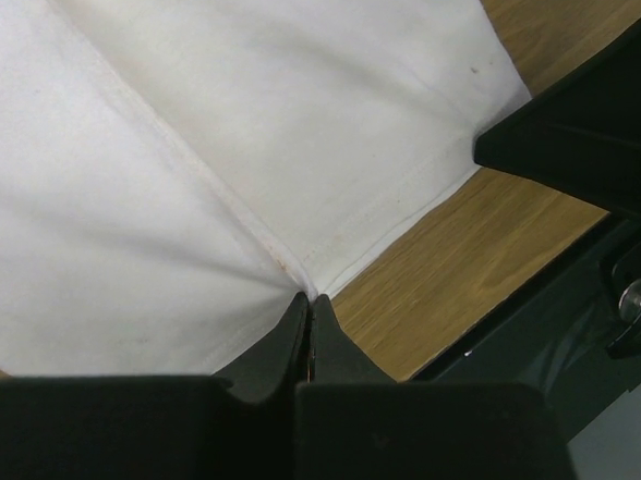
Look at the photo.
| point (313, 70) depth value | 16.6 cm |
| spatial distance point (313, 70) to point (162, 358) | 13.3 cm |
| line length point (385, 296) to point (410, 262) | 2.1 cm |
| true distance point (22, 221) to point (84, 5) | 7.5 cm |
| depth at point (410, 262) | 20.7 cm |
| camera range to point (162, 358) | 17.9 cm |
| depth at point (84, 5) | 13.9 cm |
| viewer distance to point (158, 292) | 17.2 cm |
